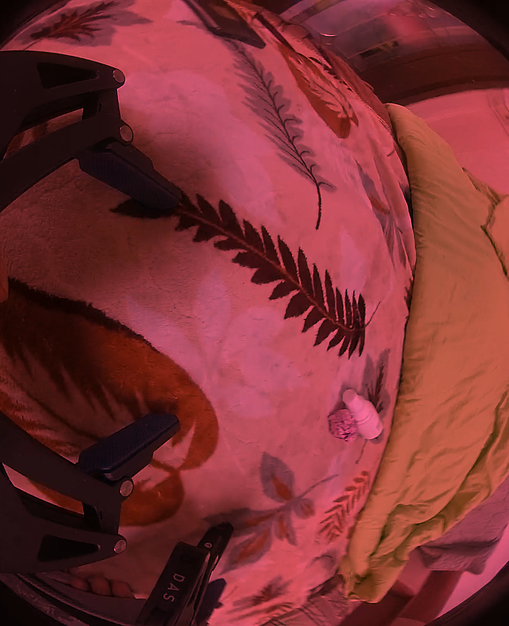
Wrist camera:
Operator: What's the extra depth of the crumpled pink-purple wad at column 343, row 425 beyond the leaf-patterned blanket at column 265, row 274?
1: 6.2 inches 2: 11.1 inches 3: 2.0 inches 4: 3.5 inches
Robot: 3
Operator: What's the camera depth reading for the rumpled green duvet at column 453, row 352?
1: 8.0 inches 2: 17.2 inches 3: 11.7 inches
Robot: 3
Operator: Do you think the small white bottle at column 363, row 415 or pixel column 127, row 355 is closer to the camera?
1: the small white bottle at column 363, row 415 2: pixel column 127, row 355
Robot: 2
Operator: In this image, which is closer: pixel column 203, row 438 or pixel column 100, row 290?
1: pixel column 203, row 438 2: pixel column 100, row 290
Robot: 2
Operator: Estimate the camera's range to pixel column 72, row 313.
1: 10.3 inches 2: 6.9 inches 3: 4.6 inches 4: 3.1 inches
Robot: 4
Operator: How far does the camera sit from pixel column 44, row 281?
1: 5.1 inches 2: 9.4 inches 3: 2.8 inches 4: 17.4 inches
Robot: 3
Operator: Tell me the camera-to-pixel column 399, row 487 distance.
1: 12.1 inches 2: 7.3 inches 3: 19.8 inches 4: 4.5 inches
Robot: 1
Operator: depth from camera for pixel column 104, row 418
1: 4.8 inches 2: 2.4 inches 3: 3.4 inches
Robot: 3
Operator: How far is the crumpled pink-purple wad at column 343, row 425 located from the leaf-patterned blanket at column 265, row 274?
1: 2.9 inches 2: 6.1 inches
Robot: 2
